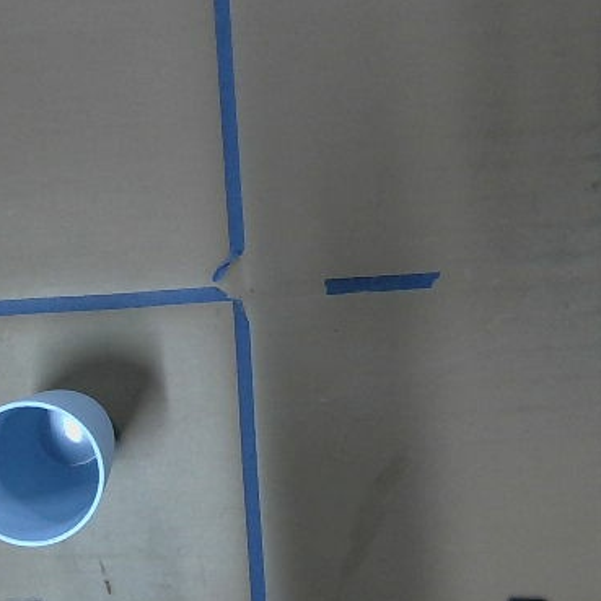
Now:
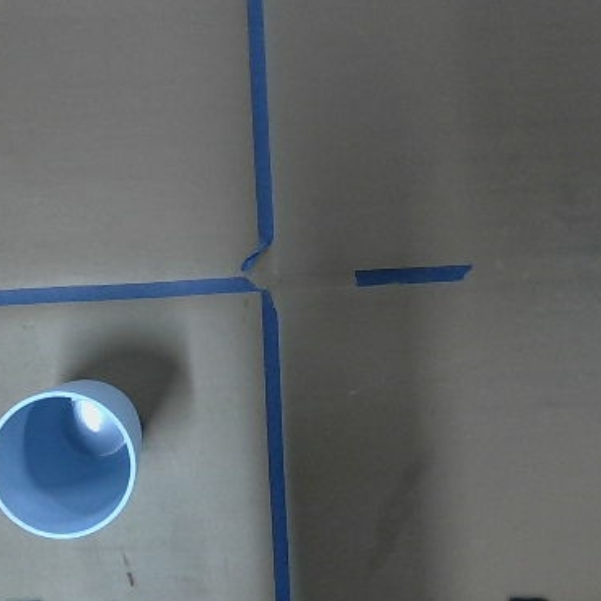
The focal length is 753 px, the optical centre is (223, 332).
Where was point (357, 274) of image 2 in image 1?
[328, 283]
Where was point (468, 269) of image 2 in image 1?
[436, 277]
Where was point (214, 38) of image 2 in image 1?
[183, 53]
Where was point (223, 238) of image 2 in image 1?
[195, 249]
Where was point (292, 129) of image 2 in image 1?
[261, 141]
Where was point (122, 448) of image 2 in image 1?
[95, 457]
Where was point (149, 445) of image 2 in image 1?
[123, 454]
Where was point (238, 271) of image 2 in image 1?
[210, 281]
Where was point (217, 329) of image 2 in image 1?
[190, 339]
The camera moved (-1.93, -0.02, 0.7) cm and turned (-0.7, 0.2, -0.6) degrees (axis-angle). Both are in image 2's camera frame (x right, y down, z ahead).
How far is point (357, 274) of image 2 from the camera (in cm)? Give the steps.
Same point in image 1: (328, 283)
Lens distortion: small
Without the rotation = (328, 283) rotated by (0.7, -0.2, 0.6) degrees = (326, 275)
Disparity in x = 326 - 357 = -31 px
Pixels from centre = 326 - 223 = 103 px
Depth = (focal length × move right - pixels from centre × move ahead) / disparity = (753 × (-1.93) - 103 × 0.7) / (-31) = (-1453.29 - 72.1) / (-31) = -1525.39 / (-31) = 49.2 cm
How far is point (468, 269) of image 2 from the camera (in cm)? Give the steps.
Same point in image 1: (436, 277)
Lens distortion: small
Without the rotation = (436, 277) rotated by (0.7, -0.2, 0.6) degrees = (434, 270)
Disparity in x = 434 - 468 = -34 px
Pixels from centre = 434 - 223 = 211 px
Depth = (focal length × move right - pixels from centre × move ahead) / disparity = (753 × (-1.93) - 211 × 0.7) / (-34) = (-1453.29 - 147.7) / (-34) = -1600.99 / (-34) = 47.1 cm
